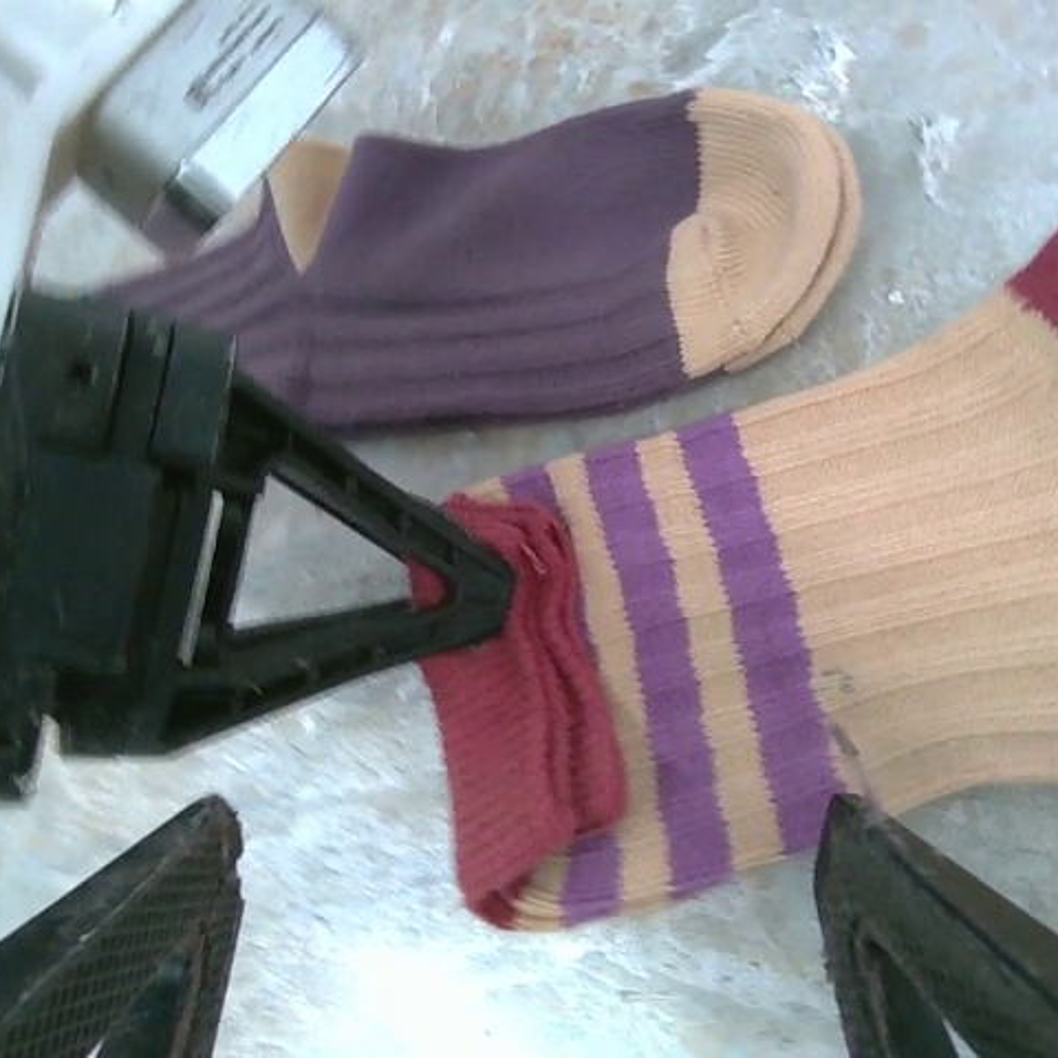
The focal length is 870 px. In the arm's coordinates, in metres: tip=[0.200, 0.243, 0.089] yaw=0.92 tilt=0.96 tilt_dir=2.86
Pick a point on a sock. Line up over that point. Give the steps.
Sock: pixel (616, 254)
Where the gripper would land: (724, 870)
Gap right in the picture ≈ -0.009 m
Gap up in the picture ≈ 0.139 m
Picture right, in the arm's axes = (cos(yaw), sin(yaw)) = (cos(0.92), sin(0.92)) = (0.606, 0.796)
Picture up, in the arm's axes = (-sin(yaw), cos(yaw)) = (-0.796, 0.606)
Move = gap right × picture right + gap up × picture up = -0.009 × (0.606, 0.796) + 0.139 × (-0.796, 0.606) = (-0.116, 0.077) m
Goal = tip + move = (0.200, 0.243) + (-0.116, 0.077) = (0.084, 0.320) m
Distance to move = √((-0.116)² + 0.077²) = 0.139 m
Already lined up (within 0.02 m)? 0.139 ≥ 0.02, so no
